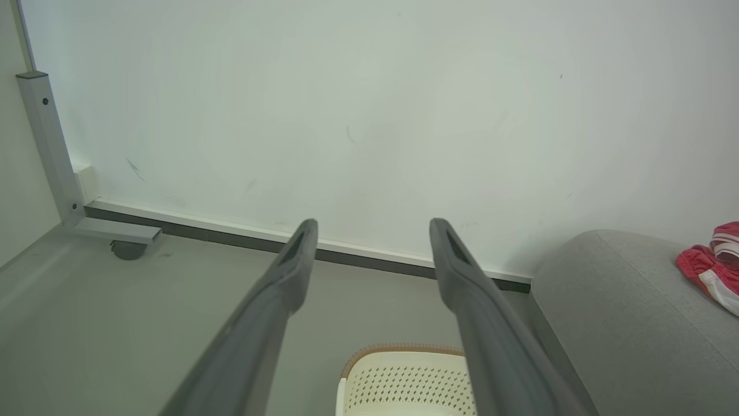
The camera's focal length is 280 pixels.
Any idea how far point 413,54 is from the basket located at 409,381, in millimeters? A rough figure will do. Digits only. 634
Determine whether the basket located at 409,381 is located at a distance greater than 720 mm from the camera. (yes/no) no
Give the depth of point 426,273 relative to the camera. Measure in millimeters. A rough figure will do. Digits only. 838
I want to know how far point 277,393 is from point 385,383. Measure in millimeters. A rough figure will do. Digits only. 190
Camera distance of point 277,393, in millimeters? A rough figure will do. Digits only. 476
Give an estimate of the distance between point 622,296 and point 344,39. Measure in millimeters. A rough figure will do. Digits only. 735
What's the camera's distance to point 622,296, in millimeters? A rough figure will do. Digits only. 518
For this image, determine the depth of point 344,39. Measure in millimeters. A rough figure will do. Digits only. 533
